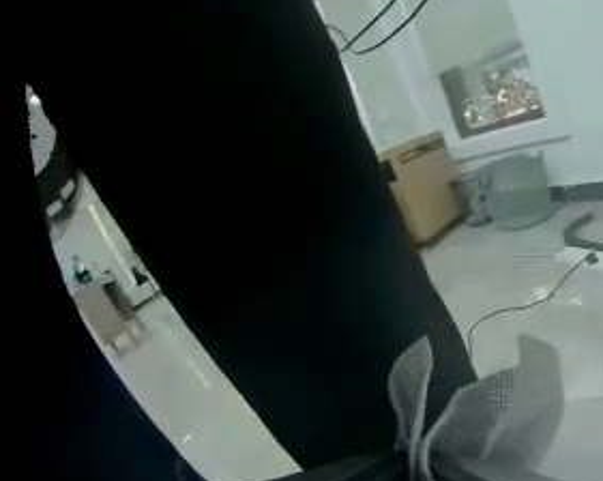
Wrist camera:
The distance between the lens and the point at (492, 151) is 166.2 cm.
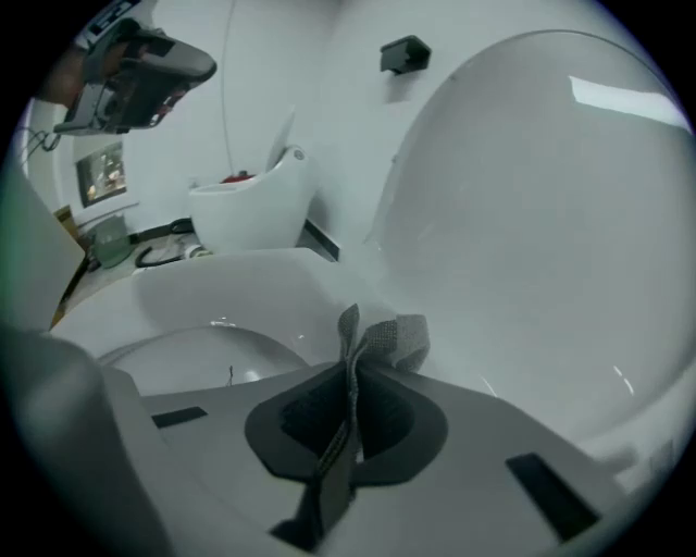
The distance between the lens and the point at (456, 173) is 14.1 cm.
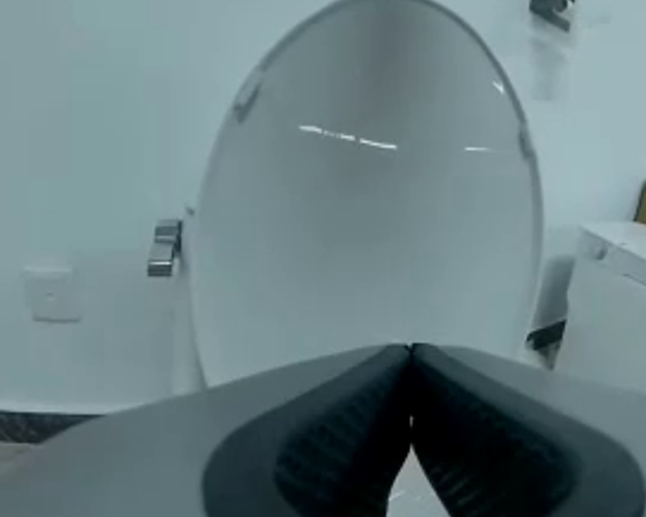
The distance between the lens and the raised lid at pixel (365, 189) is 31.2 cm.
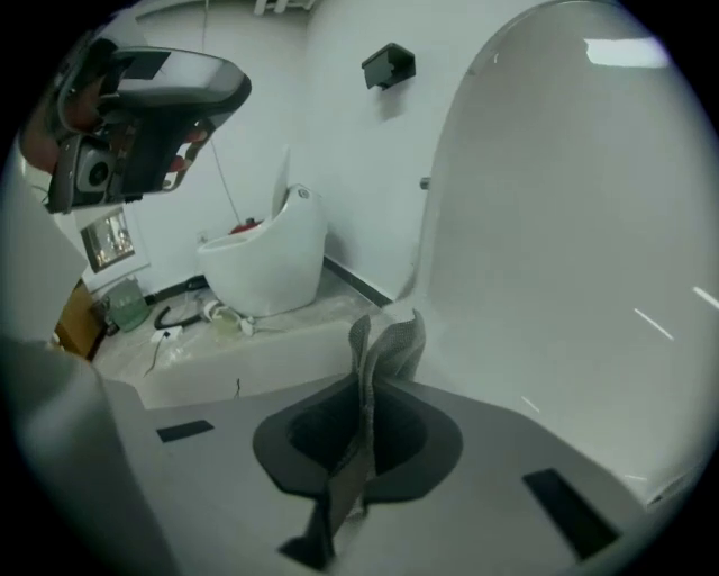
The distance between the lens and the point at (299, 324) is 81.9 cm.
